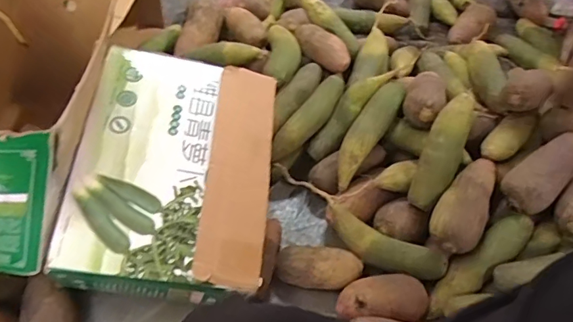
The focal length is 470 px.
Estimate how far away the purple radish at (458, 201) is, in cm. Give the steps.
Opposite edges: (488, 159), (443, 250)
True span ≈ 15.6 cm
Span in pixels = √((488 - 443)² + (250 - 159)²) = 102 px
Distance = focal length × true span / span in pixels = 470 × 15.6 / 102 = 71.9 cm
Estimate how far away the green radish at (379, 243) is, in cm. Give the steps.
Opposite edges: (330, 223), (444, 275)
True span ≈ 19.8 cm
Span in pixels = √((444 - 330)² + (275 - 223)²) = 125 px
Distance = focal length × true span / span in pixels = 470 × 19.8 / 125 = 74.4 cm
